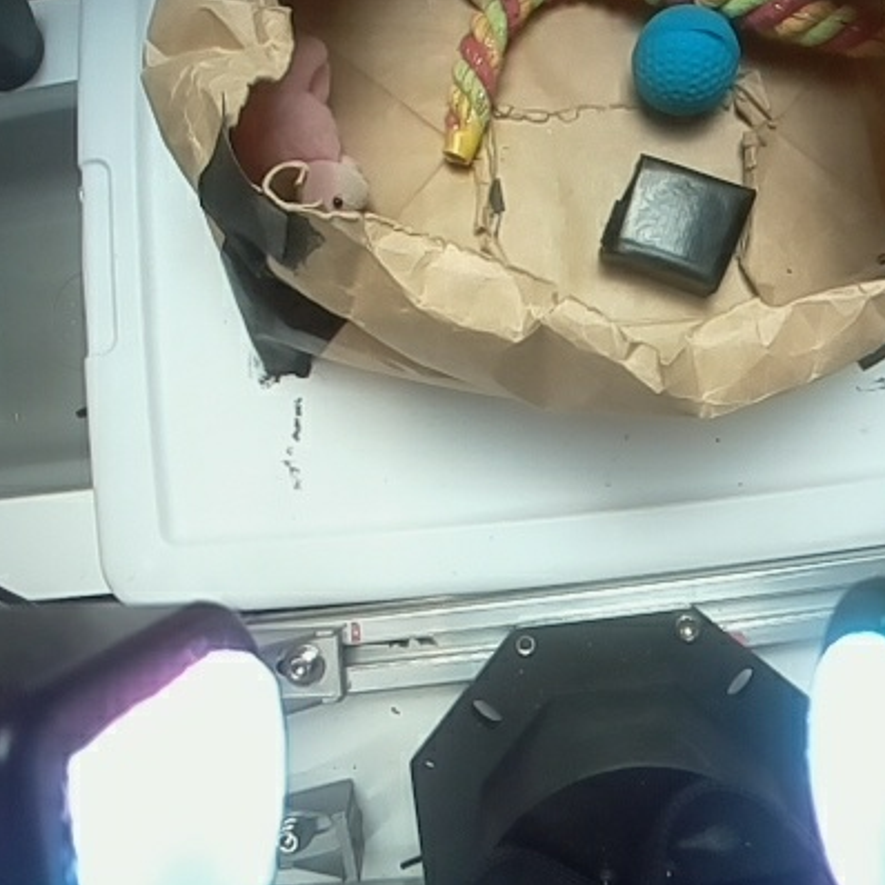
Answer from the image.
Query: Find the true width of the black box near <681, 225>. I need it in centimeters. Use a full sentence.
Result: The black box near <681, 225> measures 4.7cm across.
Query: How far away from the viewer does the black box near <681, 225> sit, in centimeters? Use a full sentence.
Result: Seen from the camera, the black box near <681, 225> lies at a depth of 27.6cm.
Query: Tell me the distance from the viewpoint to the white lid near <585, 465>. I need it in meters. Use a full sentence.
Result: Relative to the camera, the white lid near <585, 465> sits at a depth of 0.289m.
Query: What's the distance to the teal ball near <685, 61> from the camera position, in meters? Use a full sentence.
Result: The teal ball near <685, 61> appears at a camera distance of 0.269m.
